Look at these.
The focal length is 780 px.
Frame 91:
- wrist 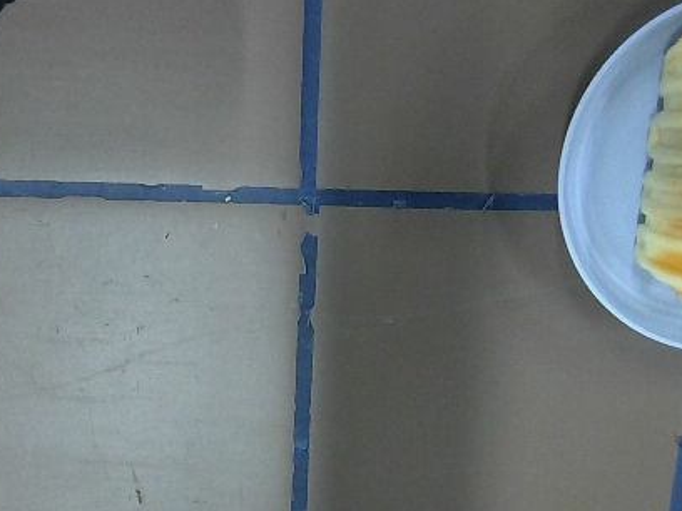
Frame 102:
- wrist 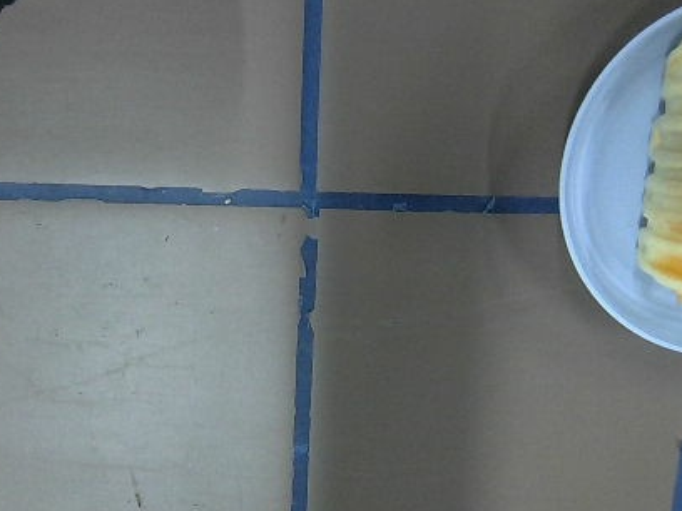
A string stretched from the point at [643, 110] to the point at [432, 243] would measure 13.5 centimetres.
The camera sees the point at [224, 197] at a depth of 44.9 centimetres.
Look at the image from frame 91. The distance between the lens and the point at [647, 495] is 50.0 centimetres.
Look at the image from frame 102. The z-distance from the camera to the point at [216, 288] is 45.7 centimetres.
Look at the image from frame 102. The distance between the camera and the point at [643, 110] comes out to 45.1 centimetres.
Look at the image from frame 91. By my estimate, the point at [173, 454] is 47.5 centimetres from the camera.
